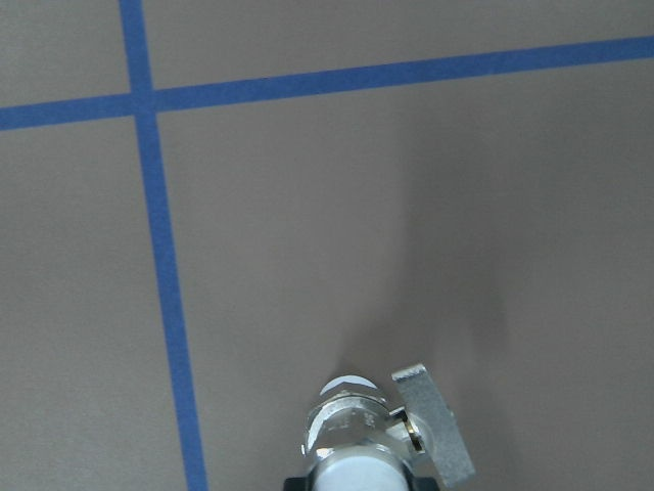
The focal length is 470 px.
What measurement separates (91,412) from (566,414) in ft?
0.798

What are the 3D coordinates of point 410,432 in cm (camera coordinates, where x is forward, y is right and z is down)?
(19.4, 3.4, 7.6)

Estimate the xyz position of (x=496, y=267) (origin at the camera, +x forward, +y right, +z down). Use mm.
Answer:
(239, 85, 10)

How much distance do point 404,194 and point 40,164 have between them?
174mm

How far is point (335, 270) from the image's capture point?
235 millimetres

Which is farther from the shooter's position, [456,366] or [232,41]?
[456,366]

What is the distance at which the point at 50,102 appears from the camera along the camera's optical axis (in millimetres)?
220

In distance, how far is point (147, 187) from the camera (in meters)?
0.227

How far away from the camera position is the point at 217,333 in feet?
0.770

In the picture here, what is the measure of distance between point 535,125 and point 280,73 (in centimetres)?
12.8

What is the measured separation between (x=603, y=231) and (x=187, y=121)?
0.701 feet

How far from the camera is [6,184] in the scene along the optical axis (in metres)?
0.222

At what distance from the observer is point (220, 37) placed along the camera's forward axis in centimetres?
22.2

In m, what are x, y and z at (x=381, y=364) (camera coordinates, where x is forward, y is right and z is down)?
(0.241, 0.028, 0.060)

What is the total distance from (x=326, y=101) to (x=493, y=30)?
88mm

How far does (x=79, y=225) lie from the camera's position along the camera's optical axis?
22.6cm

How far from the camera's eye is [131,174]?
0.225 meters

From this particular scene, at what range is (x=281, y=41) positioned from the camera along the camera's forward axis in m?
0.223

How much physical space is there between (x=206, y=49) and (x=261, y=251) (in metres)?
0.098
